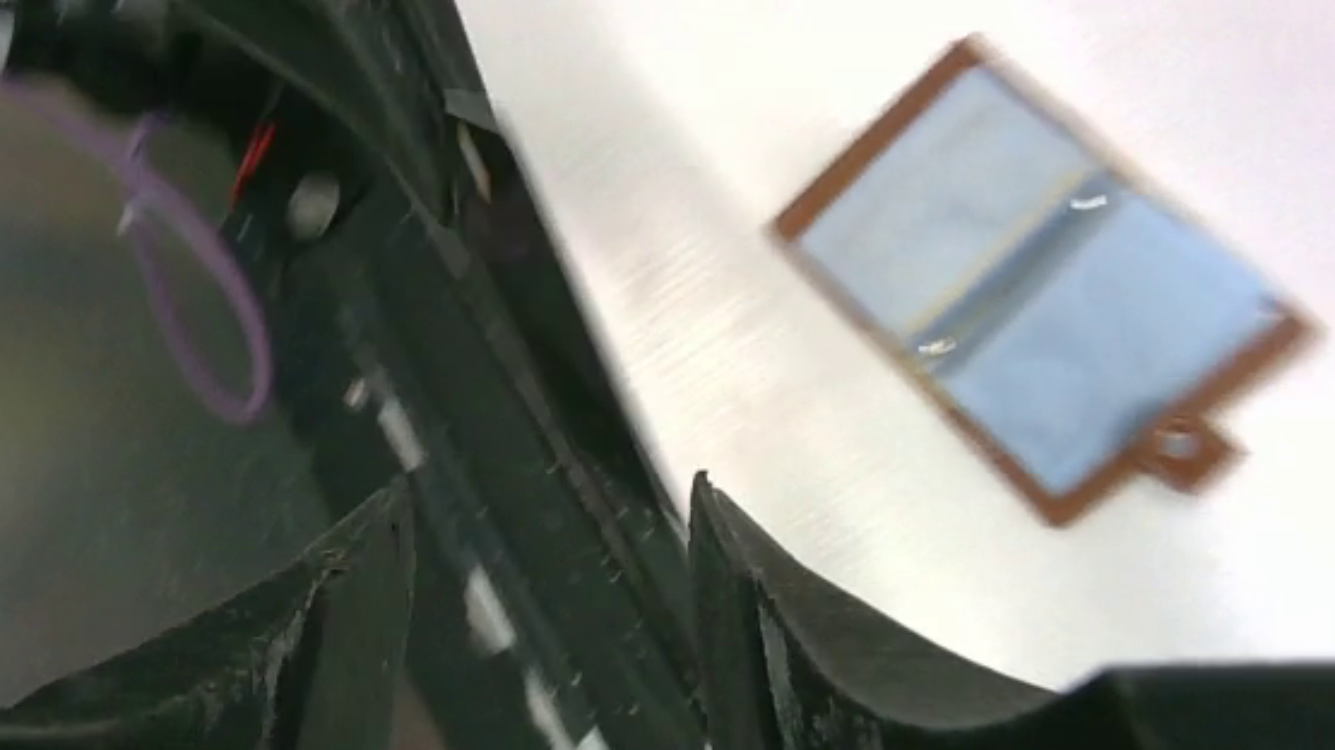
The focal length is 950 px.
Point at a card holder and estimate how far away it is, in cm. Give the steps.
Position in the image: (1066, 311)
Opposite edges: (879, 122), (1224, 467)
Span in pixels = sqrt((1224 - 879)^2 + (467 - 122)^2) = 488 px
Physical span ≈ 17.2 cm
Depth = focal length * physical span / span in pixels = 950 * 17.2 / 488 = 33.5 cm
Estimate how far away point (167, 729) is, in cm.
6.2
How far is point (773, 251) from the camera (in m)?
0.385
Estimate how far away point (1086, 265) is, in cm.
32.8
